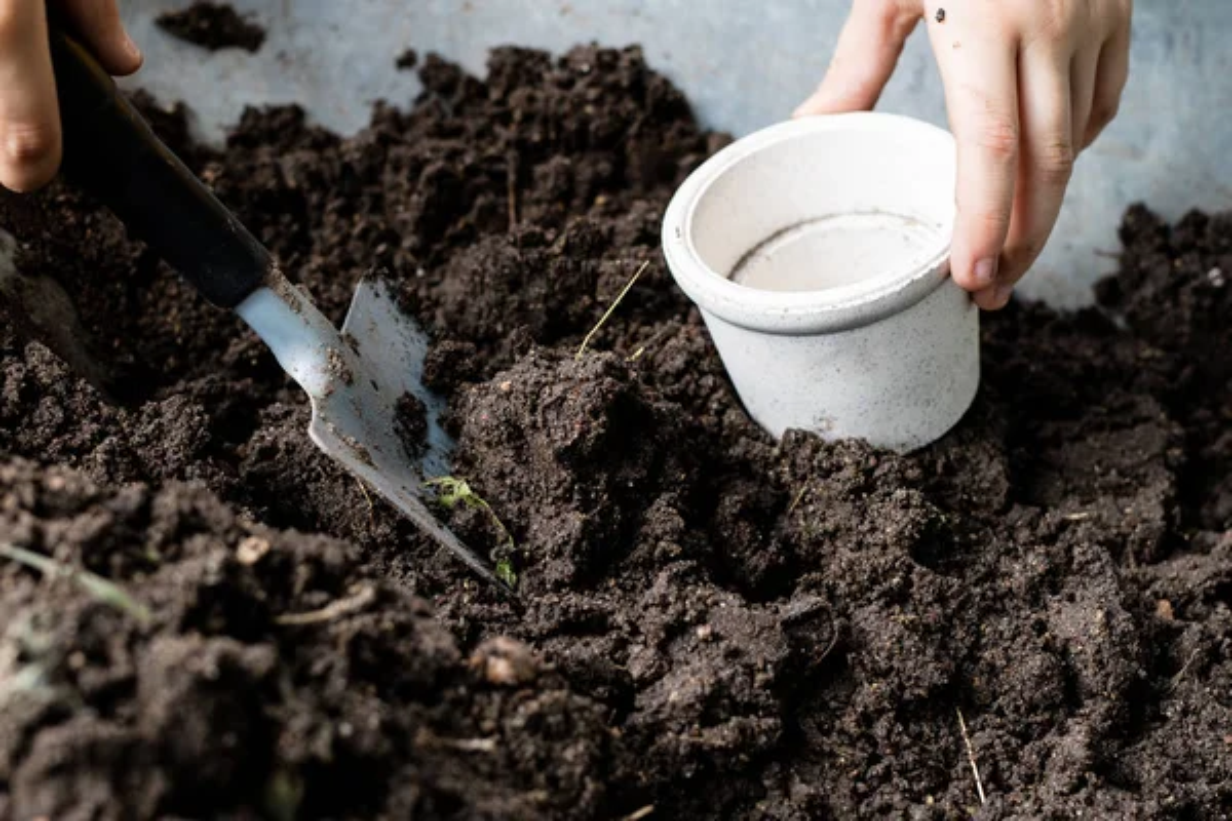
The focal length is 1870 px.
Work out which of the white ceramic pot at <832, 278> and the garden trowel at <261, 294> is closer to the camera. the garden trowel
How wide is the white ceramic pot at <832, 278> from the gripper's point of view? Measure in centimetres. ~10.6 cm
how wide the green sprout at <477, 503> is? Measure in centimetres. ~1.2 cm
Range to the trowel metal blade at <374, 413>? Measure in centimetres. ~54.5 cm
